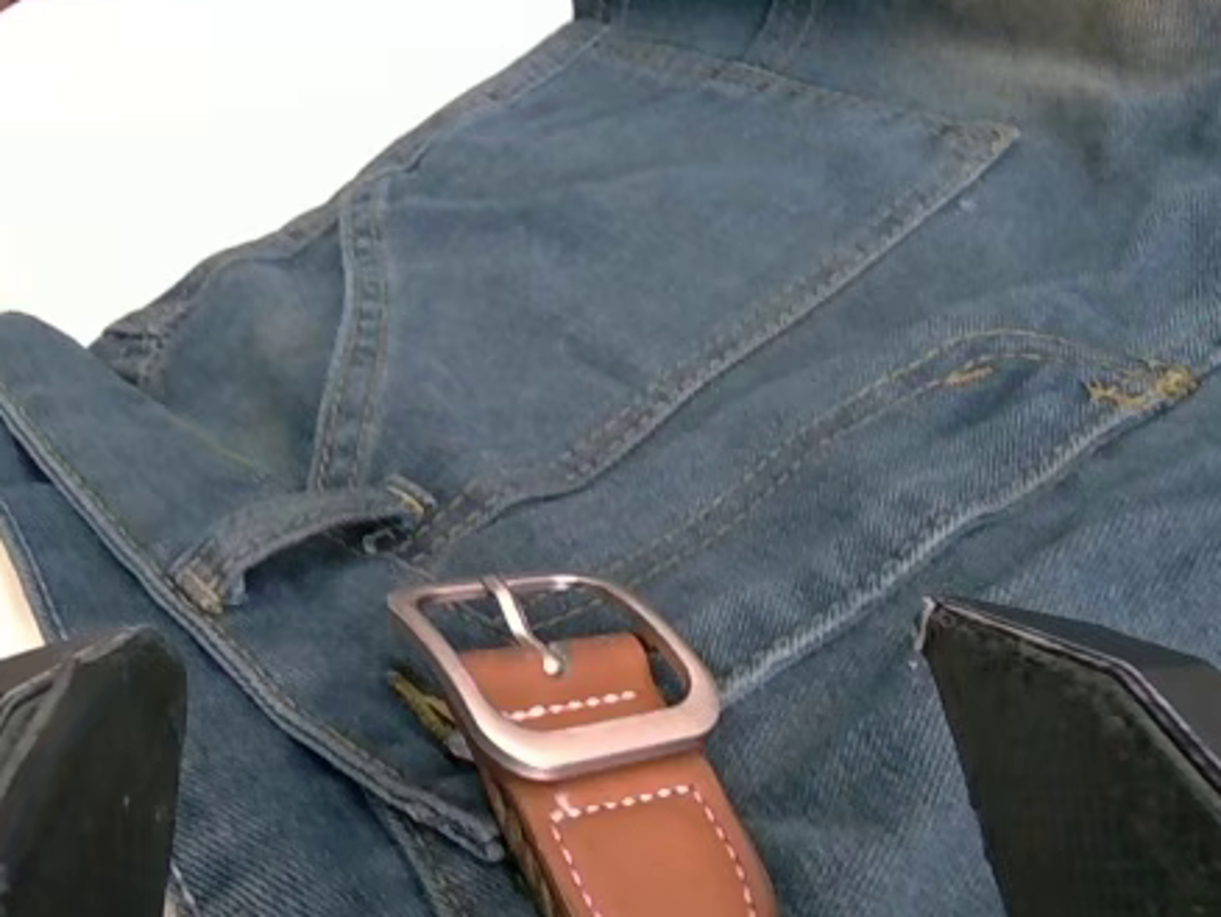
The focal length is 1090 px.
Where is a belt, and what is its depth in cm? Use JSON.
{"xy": [639, 865], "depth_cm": 14.0}
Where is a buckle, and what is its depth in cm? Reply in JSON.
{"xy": [542, 753], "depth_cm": 14.6}
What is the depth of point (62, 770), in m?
0.07
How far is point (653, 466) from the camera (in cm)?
21.9
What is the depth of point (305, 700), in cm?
18.4
